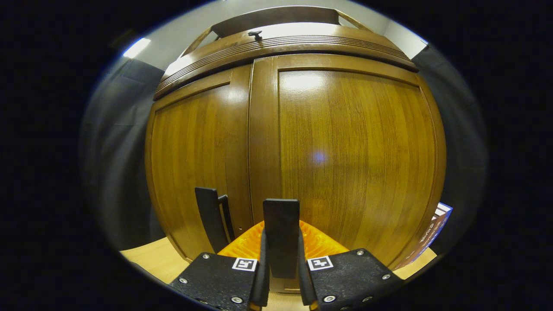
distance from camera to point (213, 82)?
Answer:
18.0 cm
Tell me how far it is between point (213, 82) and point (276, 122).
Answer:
14.5 cm
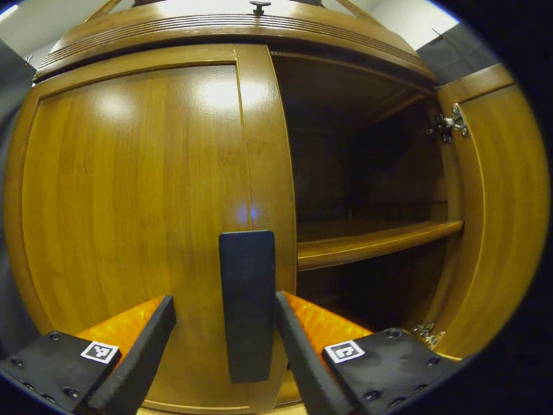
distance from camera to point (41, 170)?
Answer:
9.7 cm
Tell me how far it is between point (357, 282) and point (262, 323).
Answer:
49.4 cm
